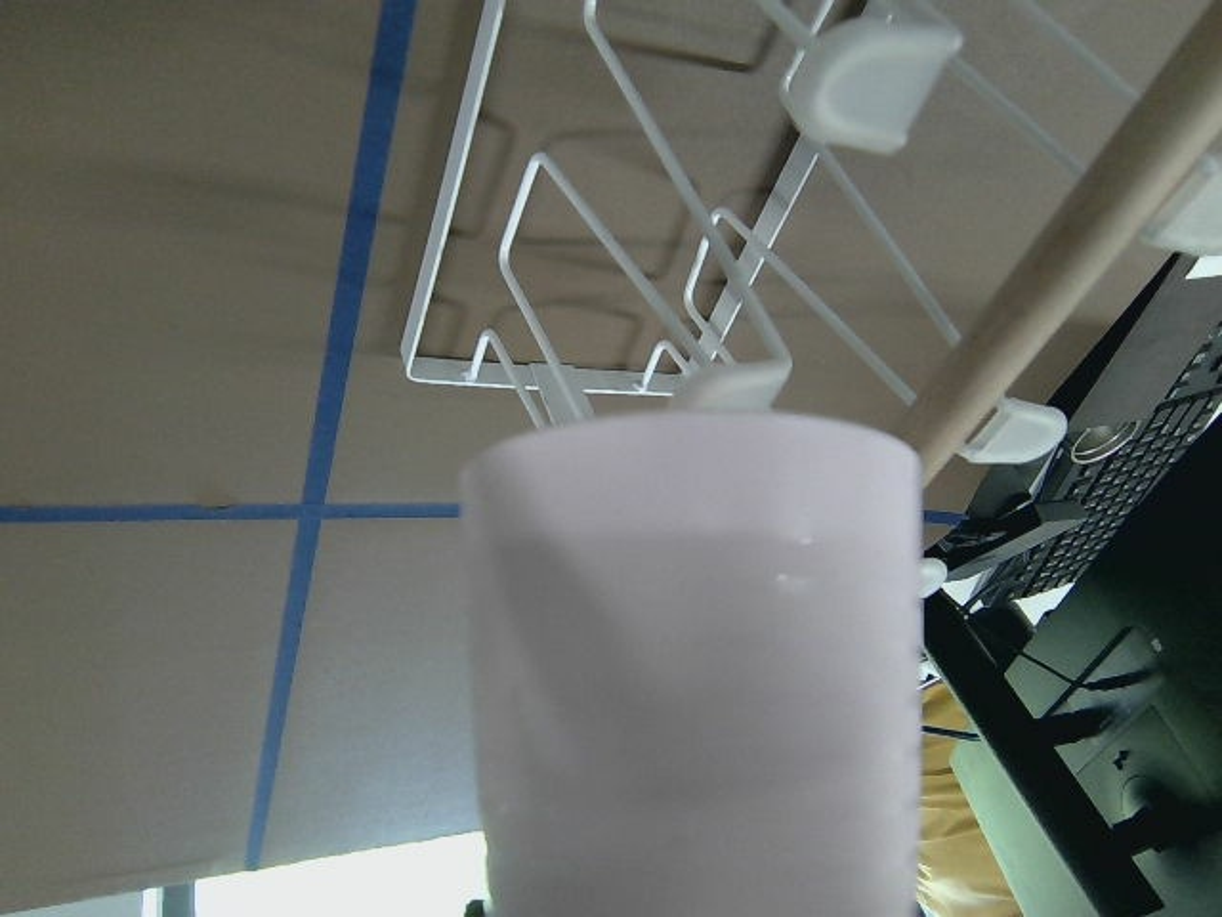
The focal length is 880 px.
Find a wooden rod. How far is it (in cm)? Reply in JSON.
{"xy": [1173, 125], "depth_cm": 14.6}
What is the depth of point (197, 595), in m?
0.413
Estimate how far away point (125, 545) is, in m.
0.377
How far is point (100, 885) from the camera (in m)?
0.595
